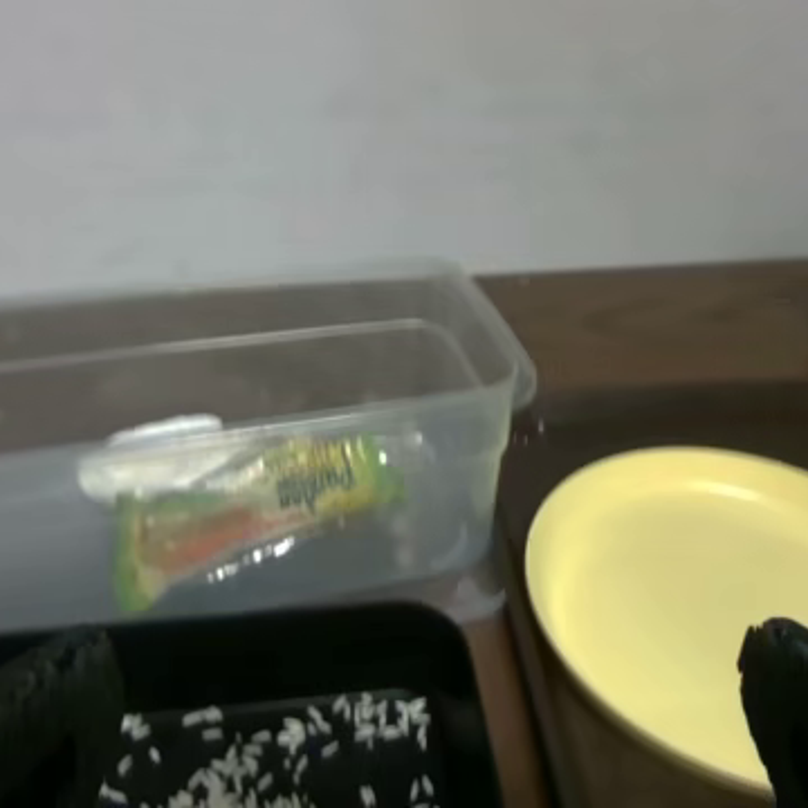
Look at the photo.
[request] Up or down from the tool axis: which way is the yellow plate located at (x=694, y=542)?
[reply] Down.
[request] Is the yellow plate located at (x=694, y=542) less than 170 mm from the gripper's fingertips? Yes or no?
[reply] No.
